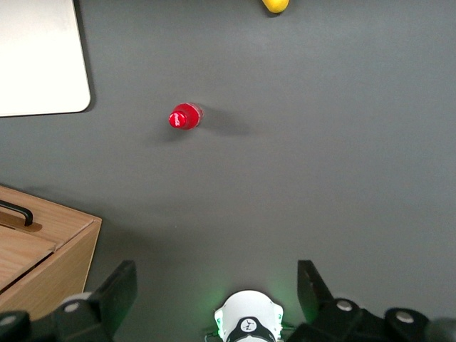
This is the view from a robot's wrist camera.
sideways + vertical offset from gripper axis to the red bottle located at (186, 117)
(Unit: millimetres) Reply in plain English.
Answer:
Aligning the claw with the red bottle located at (186, 117) in the gripper frame takes 69 millimetres to the left and 105 millimetres up.
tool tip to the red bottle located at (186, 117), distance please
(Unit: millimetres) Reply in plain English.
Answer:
Distance from the claw tips to the red bottle located at (186, 117) is estimated at 355 millimetres.
